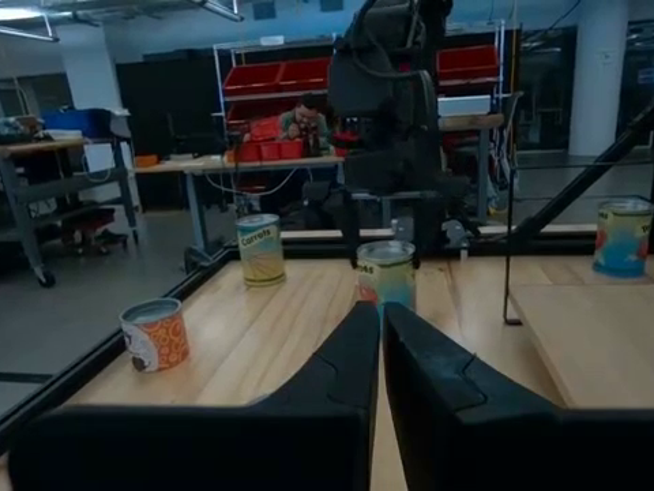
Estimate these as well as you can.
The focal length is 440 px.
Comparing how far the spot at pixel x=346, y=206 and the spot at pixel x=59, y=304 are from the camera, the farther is the spot at pixel x=59, y=304.
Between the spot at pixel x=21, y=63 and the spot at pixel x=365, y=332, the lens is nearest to the spot at pixel x=365, y=332.
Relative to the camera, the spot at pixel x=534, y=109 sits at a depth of 14.0 ft.
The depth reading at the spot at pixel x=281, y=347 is 1.7 ft.
